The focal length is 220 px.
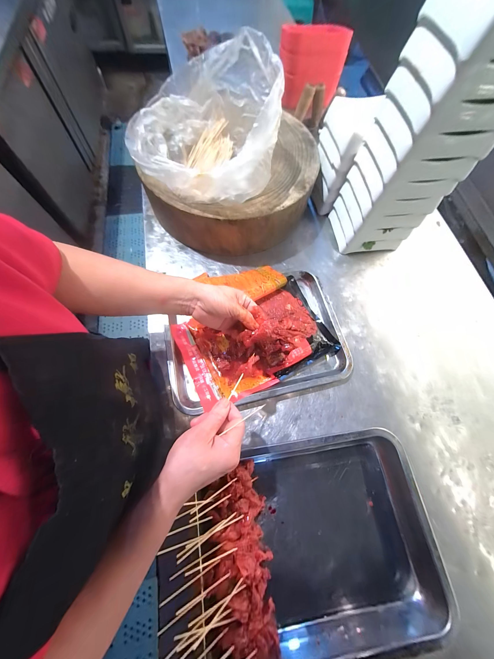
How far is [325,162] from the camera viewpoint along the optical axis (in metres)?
0.51

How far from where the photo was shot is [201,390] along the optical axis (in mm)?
407

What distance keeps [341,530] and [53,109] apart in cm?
175.8

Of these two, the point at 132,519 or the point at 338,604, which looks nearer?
the point at 132,519

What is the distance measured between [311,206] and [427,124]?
305mm

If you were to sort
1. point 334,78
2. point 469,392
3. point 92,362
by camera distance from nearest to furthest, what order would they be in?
1. point 92,362
2. point 469,392
3. point 334,78

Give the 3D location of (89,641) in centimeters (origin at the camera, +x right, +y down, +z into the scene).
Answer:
(-13.8, 27.3, 19.4)

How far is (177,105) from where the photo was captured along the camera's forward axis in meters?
0.47

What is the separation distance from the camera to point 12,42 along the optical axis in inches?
33.10

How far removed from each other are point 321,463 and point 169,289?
1.265ft

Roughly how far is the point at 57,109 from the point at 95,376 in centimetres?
149.0

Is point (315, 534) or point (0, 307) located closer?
point (0, 307)

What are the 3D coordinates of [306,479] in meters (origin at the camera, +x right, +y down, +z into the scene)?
(0.103, 0.257, 0.380)

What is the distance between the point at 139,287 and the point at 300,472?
399 mm

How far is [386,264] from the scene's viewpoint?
0.55m

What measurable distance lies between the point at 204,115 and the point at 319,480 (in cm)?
75.9

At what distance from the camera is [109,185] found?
1.55 meters

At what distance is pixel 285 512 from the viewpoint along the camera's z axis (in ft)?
1.19

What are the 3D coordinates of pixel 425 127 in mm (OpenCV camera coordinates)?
(248, -280, 307)

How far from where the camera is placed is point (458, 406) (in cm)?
42.4

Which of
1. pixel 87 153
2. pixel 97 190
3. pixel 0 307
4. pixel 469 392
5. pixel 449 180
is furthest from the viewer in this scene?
pixel 97 190

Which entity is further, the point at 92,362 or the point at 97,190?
the point at 97,190

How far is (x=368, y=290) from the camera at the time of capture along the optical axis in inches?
20.21
